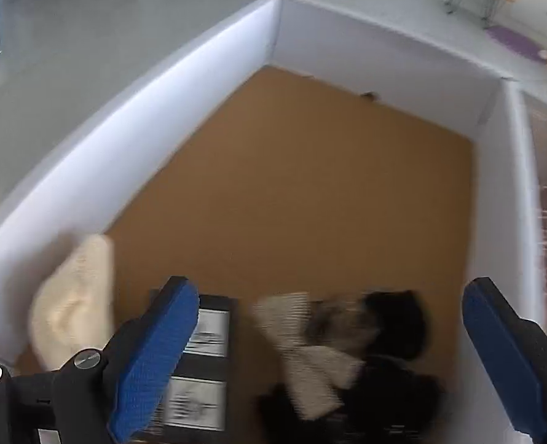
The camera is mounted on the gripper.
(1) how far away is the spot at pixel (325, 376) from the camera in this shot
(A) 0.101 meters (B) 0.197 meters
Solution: B
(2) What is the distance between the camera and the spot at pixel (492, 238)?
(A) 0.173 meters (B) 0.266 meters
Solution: B
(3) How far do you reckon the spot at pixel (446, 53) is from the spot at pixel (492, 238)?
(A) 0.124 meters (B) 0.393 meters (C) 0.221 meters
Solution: C
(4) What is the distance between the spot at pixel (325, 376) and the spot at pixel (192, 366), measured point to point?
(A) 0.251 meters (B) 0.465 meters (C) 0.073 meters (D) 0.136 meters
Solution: C
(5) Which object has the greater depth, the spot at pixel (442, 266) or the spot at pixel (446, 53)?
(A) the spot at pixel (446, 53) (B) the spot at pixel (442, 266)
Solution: A
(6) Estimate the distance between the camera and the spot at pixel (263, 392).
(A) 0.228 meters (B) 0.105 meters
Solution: A
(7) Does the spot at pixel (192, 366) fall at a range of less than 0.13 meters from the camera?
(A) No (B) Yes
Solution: A
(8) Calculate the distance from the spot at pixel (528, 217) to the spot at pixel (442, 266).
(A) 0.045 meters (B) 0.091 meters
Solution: B
